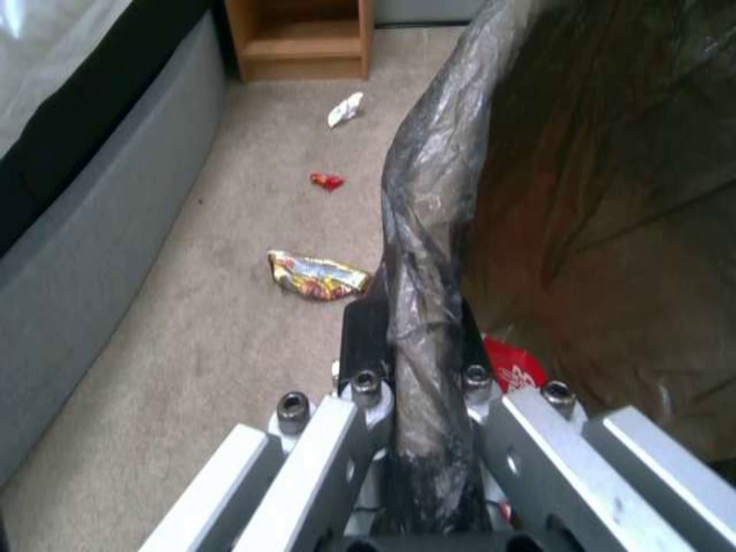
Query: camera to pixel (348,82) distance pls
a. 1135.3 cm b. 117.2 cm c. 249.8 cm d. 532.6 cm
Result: b
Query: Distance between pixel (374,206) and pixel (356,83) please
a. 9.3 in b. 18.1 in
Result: b
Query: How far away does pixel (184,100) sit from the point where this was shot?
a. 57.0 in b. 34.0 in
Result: b
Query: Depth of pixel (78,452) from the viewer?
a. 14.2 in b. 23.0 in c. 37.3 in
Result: b
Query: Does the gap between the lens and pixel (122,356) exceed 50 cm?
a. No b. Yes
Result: b
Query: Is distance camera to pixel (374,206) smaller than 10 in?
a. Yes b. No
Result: b
